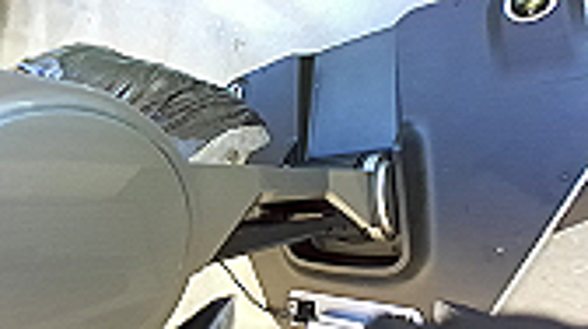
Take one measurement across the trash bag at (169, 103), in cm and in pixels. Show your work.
Actual size ≈ 26.4 cm
Endpoints: (62, 49), (255, 147)
Size in the image = √((255 - 62)² + (147 - 49)²) = 216 px
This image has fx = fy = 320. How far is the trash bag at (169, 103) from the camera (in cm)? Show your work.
Distance = focal length · actual size / size in the image = 320 · 26.4 / 216 = 39.1 cm
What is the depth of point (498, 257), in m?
0.386
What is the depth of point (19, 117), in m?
0.119
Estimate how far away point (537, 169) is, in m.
0.373
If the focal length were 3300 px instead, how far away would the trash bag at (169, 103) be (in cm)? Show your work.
Distance = focal length · actual size / size in the image = 3300 · 26.4 / 216 = 403.3 cm
